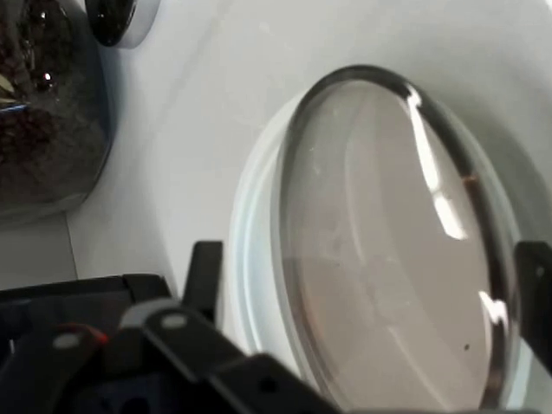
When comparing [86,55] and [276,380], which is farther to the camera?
[86,55]

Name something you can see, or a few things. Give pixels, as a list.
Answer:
- clear lid [381,242]
- small plate [256,229]

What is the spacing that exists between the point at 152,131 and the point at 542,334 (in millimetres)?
315

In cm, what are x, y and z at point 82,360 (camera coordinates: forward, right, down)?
(10.6, -3.3, 2.6)

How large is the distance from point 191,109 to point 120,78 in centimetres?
12.5

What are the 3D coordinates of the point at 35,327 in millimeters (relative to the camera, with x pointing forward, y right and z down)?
(345, -133, 67)

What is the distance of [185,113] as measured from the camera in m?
0.375

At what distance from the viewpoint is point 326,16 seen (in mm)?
260

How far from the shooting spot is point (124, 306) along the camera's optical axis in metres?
0.377

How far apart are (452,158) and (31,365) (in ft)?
0.380

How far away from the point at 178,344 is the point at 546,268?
0.088 meters

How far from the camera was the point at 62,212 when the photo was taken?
1.979 feet

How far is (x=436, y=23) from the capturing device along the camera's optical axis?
0.212m

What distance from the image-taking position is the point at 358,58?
0.245 meters

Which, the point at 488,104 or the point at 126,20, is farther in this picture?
the point at 126,20

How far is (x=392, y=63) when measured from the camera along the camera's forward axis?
0.754 ft

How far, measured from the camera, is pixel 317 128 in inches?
8.61

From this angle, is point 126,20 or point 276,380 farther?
point 126,20
